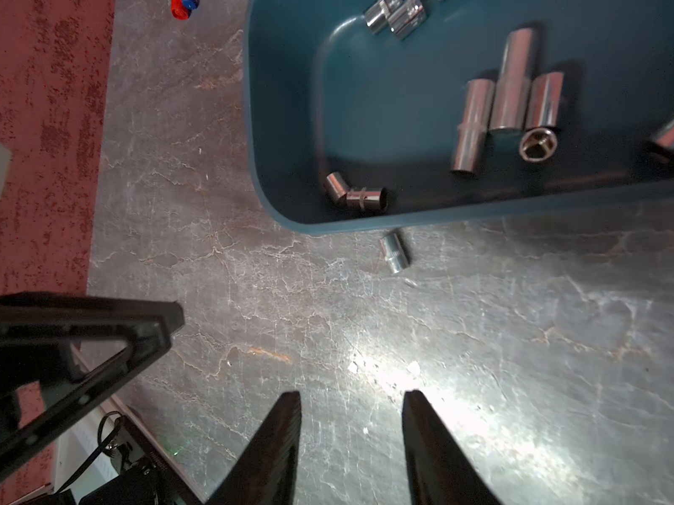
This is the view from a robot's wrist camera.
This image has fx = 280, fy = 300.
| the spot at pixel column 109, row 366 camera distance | 0.120 m |
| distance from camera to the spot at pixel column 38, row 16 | 0.389 m |
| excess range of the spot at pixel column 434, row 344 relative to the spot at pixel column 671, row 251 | 0.059 m |
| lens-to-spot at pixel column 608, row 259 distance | 0.142 m |
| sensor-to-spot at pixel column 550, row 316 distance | 0.156 m |
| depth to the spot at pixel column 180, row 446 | 0.345 m |
